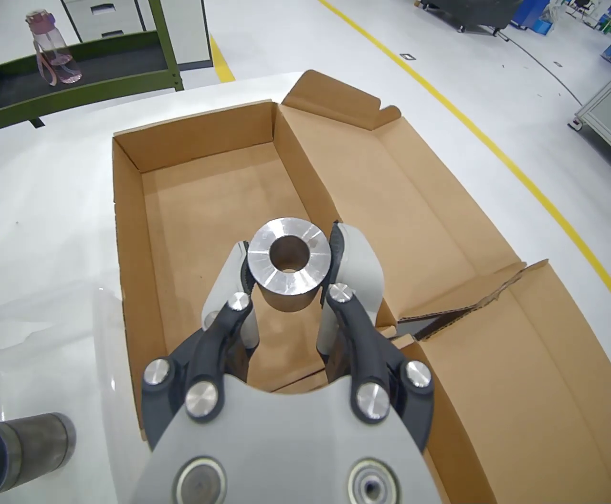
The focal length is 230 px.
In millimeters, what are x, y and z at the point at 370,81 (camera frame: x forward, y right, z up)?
(1587, 538, 1176)

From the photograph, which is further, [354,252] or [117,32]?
[117,32]

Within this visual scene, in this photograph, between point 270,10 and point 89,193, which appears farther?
point 270,10

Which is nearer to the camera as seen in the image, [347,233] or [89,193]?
[347,233]

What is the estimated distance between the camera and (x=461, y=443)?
6.57 inches

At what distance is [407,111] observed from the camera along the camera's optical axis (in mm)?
1450

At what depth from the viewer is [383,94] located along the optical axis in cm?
151.7

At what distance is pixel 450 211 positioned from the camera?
0.342m

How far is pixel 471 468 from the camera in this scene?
0.528 feet

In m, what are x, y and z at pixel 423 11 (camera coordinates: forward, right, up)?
(2.533, 1.578, 2.880)

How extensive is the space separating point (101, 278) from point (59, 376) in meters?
0.109

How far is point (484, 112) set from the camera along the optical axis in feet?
5.148

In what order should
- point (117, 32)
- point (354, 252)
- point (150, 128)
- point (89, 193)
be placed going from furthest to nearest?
point (117, 32), point (89, 193), point (150, 128), point (354, 252)

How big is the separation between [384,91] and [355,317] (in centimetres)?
191.2

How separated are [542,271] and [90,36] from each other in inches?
87.44

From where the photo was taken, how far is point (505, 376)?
20.3 centimetres

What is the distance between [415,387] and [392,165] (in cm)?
37.4

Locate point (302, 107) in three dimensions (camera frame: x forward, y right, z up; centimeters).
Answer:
(32.3, 0.9, 19.7)

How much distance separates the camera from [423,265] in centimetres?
25.0

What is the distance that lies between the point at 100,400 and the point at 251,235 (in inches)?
9.01

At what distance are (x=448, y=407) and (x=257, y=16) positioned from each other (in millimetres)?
2884

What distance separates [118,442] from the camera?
200 millimetres

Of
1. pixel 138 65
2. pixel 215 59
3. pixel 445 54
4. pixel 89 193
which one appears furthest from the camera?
pixel 445 54
